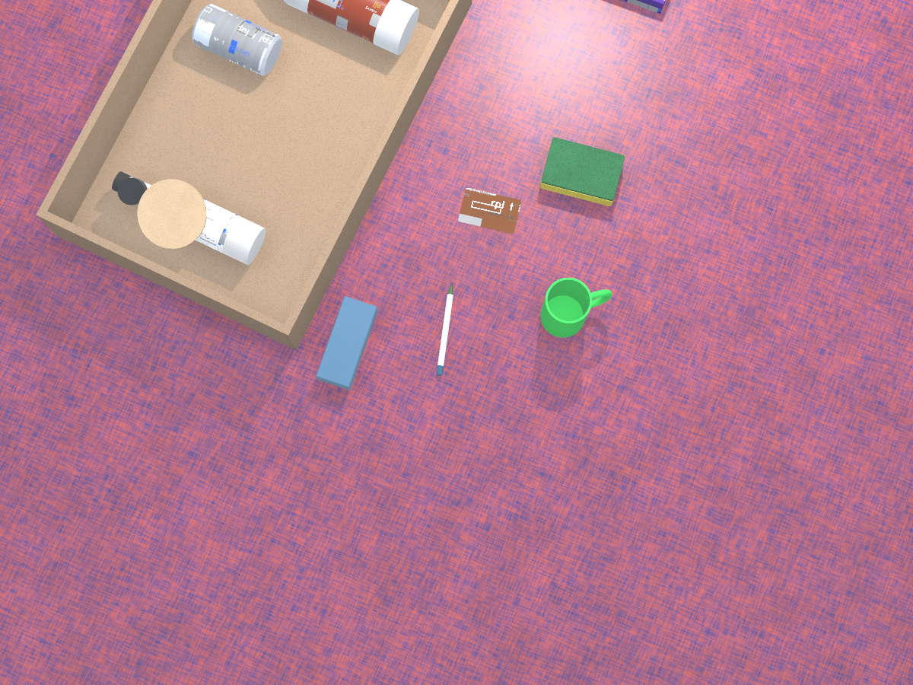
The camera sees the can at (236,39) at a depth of 8 feet.
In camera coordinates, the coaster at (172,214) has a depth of 7 feet.
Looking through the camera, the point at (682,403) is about 7 feet away.
